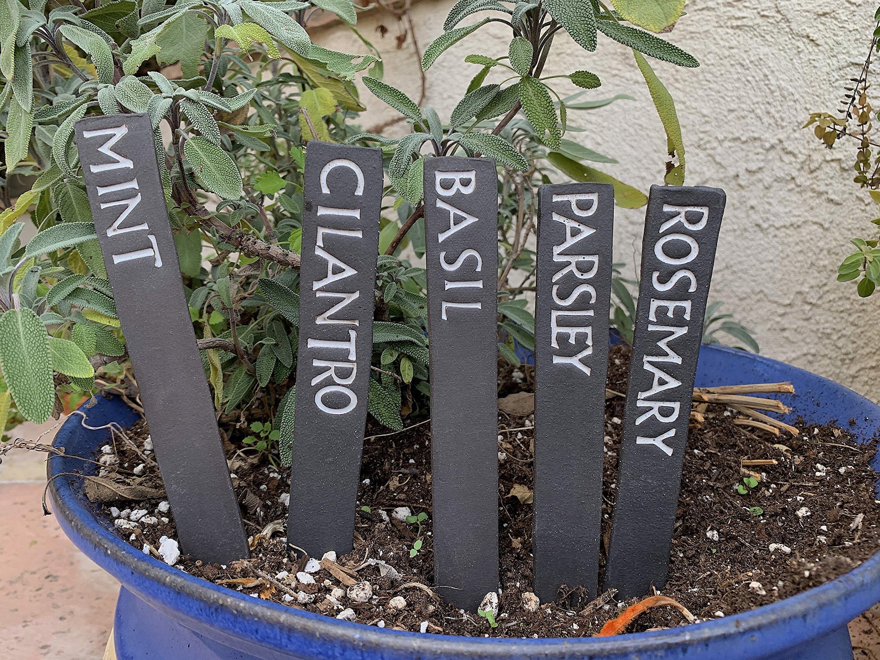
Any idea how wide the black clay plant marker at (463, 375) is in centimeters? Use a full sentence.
The black clay plant marker at (463, 375) is approximately 2.2 cm in width.
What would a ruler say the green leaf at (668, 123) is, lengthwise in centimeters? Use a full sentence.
The real-world length of the green leaf at (668, 123) comes to approximately 5.5 cm.
